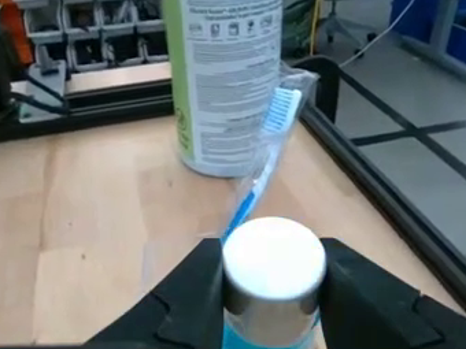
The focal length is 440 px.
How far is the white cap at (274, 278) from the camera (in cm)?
9.6
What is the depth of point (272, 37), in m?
0.39
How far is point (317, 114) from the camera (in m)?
0.52
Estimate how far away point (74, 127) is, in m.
0.54
